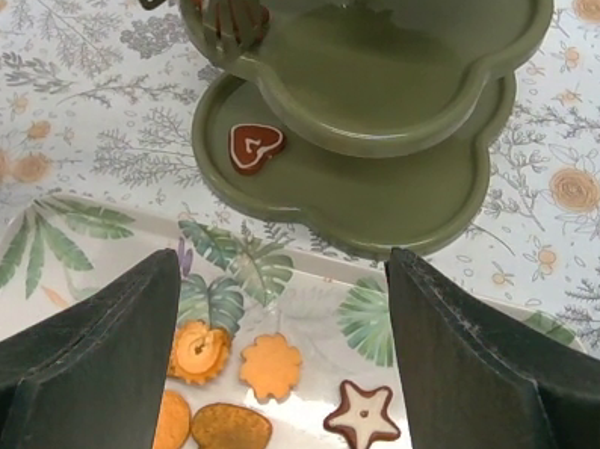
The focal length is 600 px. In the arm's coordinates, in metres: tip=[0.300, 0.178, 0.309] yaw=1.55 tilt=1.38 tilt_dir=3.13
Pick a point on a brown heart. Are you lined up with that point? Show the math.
Brown heart: pixel (231, 436)
Going straight down, the gripper lands at: (316, 422)
Offset right in the picture ≈ -0.055 m
Offset up in the picture ≈ -0.010 m
Picture right, in the arm's axes = (cos(yaw), sin(yaw)) = (cos(1.55), sin(1.55)) = (0.021, 1.000)
Picture up, in the arm's axes = (-sin(yaw), cos(yaw)) = (-1.000, 0.021)
Move = offset right × picture right + offset up × picture up = -0.055 × (0.021, 1.000) + (-0.010) × (-1.000, 0.021) = (0.009, -0.055) m
Goal = tip + move = (0.300, 0.178) + (0.009, -0.055) = (0.309, 0.123) m
Distance to move = √(0.009² + (-0.055)²) = 0.056 m
Lined up (within 0.02 m)? 0.056 ≥ 0.02, so no
